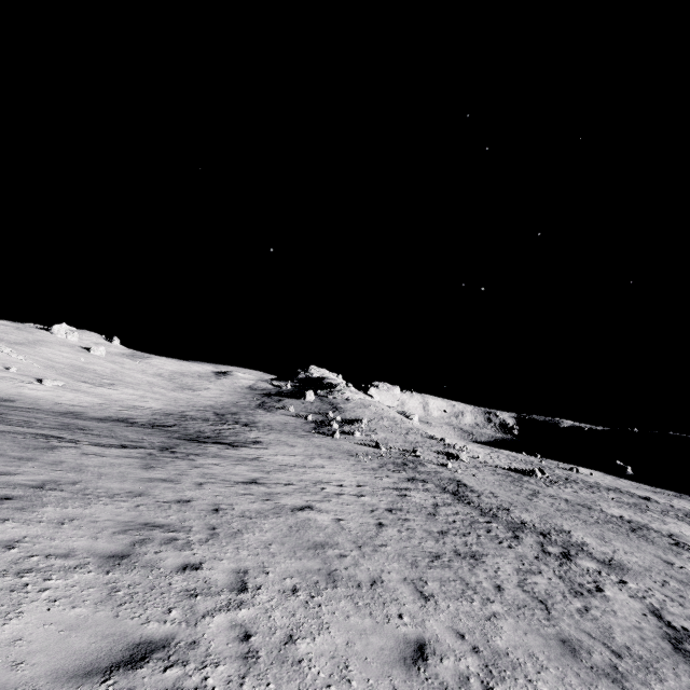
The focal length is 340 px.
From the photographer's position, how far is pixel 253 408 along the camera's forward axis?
7256 cm

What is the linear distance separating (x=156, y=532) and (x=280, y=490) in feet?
24.6

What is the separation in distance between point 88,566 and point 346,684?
4261 mm

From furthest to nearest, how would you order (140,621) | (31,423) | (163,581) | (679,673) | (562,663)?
(31,423), (679,673), (562,663), (163,581), (140,621)

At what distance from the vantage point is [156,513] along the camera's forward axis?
8.45 meters

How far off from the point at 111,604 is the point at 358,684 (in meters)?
3.47

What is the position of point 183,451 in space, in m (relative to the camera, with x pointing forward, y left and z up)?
(18.44, 8.61, -5.68)

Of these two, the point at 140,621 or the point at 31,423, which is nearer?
the point at 140,621

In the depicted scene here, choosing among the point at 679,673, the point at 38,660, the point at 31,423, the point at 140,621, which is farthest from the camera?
the point at 31,423

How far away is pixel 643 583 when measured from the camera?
530 inches

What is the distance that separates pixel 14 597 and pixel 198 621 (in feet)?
7.38

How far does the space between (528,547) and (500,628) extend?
9.54 m

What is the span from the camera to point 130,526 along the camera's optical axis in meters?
7.32

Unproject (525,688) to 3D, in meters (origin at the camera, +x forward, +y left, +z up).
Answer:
(5.39, -2.82, -5.36)

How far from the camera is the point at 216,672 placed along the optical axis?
4.03m

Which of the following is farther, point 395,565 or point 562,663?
point 395,565

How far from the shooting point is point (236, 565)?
685cm

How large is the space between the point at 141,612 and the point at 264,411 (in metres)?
67.6

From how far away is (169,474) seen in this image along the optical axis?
1244 cm

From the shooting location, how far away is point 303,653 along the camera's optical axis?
4.78 metres

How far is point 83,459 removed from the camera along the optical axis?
11.5m

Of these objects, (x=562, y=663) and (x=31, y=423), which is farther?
(x=31, y=423)

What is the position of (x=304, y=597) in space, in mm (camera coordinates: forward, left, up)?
(6332, 742, -4640)
